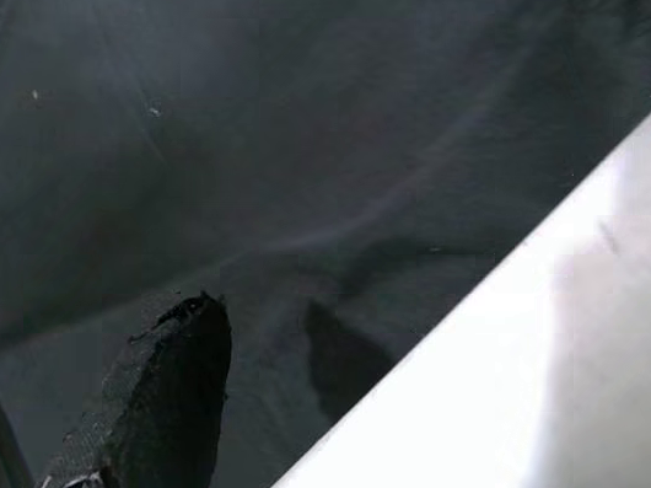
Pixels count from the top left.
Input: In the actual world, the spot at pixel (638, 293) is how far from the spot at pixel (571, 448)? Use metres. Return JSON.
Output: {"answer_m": 0.029}
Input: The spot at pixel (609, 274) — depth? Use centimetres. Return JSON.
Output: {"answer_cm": 8.7}
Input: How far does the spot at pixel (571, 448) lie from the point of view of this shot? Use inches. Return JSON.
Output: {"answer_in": 3.3}
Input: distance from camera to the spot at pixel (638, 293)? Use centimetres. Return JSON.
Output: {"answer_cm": 8.5}
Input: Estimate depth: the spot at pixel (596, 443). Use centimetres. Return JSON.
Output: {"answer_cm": 8.2}
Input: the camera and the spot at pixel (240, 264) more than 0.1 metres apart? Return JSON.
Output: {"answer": true}
